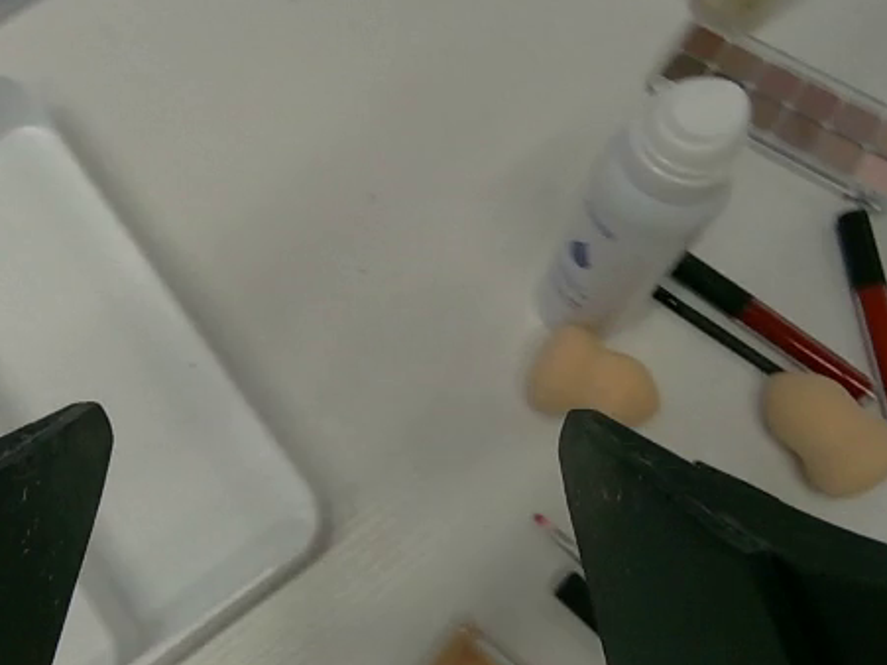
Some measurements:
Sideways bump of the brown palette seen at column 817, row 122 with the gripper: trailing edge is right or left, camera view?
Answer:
Left
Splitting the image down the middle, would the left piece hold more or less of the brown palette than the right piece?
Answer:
Less
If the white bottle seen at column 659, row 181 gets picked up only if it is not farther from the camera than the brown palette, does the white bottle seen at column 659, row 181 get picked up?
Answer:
Yes
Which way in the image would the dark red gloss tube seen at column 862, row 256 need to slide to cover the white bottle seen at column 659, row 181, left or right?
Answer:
Left
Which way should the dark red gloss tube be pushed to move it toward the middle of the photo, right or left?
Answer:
Left
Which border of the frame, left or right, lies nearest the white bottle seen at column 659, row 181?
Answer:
Right
